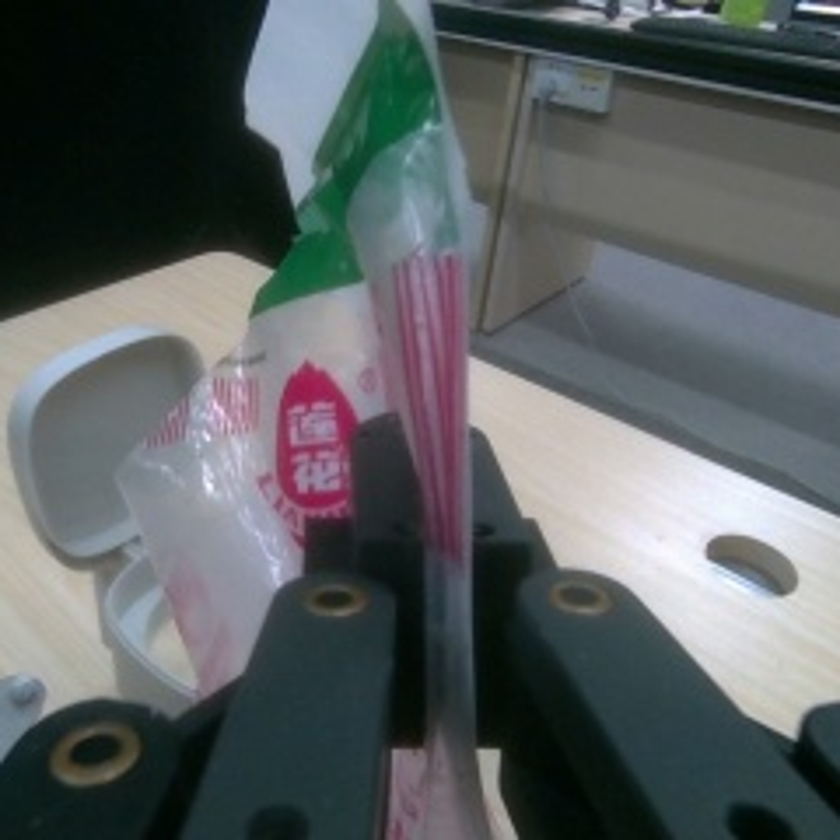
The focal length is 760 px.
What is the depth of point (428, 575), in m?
0.081
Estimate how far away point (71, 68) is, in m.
0.886
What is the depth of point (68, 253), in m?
0.976
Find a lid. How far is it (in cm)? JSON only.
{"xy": [99, 393], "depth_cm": 24.5}
